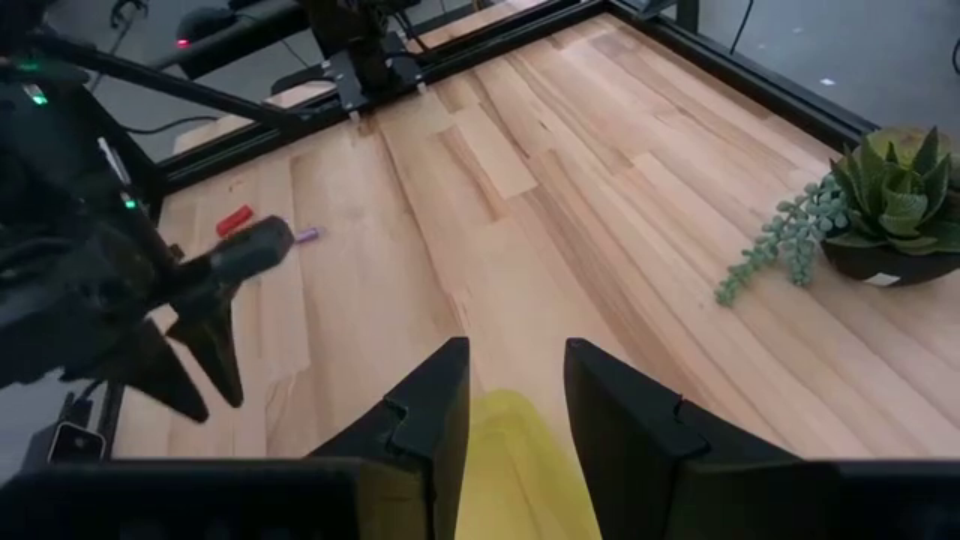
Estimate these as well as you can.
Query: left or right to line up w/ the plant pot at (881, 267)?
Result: right
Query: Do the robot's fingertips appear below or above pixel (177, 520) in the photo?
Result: above
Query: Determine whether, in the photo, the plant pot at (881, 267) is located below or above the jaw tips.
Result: above
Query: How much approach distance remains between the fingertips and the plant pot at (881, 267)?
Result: 211mm
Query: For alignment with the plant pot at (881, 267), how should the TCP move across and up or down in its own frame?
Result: right by 264mm; down by 54mm
